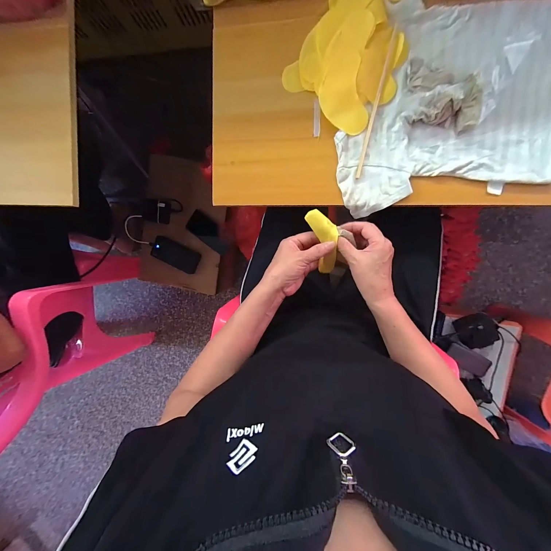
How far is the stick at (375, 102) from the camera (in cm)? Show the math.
Edge pixels: (397, 26), (356, 179)
Real size ≈ 24.8 cm
Apparent size = √((397 - 356)² + (179 - 26)²) = 158 px
Focal length ≈ 240 px
Distance from the camera = focal length · real size / apparent size = 240 · 24.8 / 158 = 37.7 cm
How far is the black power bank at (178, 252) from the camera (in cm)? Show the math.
Edge pixels: (151, 244), (197, 267)
Real size ≈ 17.1 cm
Apparent size = √((197 - 151)² + (267 - 244)²) = 51 px
Distance from the camera = focal length · real size / apparent size = 240 · 17.1 / 51 = 80.5 cm
